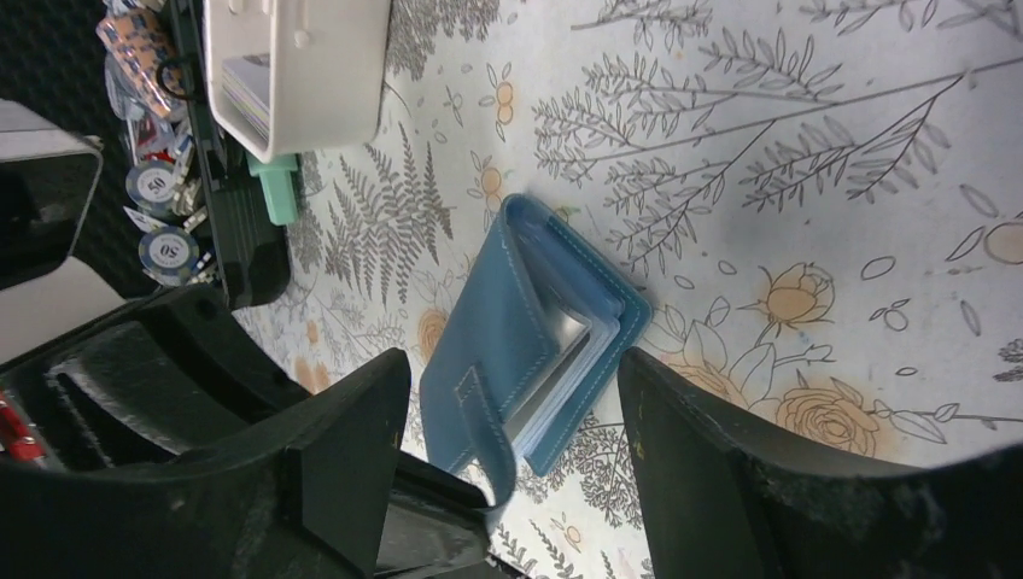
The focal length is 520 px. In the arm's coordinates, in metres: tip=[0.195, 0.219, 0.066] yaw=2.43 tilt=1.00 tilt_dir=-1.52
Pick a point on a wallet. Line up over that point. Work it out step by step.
Wallet: at (513, 332)
Going straight down, the gripper lands at: (557, 345)
Error right in the image ≈ -0.021 m
Error up in the image ≈ -0.001 m
Image right, in the arm's axes = (cos(yaw), sin(yaw)) = (cos(2.43), sin(2.43)) = (-0.757, 0.653)
Image up, in the arm's axes = (-sin(yaw), cos(yaw)) = (-0.653, -0.757)
Move = error right × image right + error up × image up = -0.021 × (-0.757, 0.653) + (-0.001) × (-0.653, -0.757) = (0.017, -0.013) m
Goal = tip + move = (0.195, 0.219) + (0.017, -0.013) = (0.212, 0.206) m
Distance to move = √(0.017² + (-0.013)²) = 0.021 m
Lined up to begin with (within 0.02 m)? 0.021 ≥ 0.02, so no
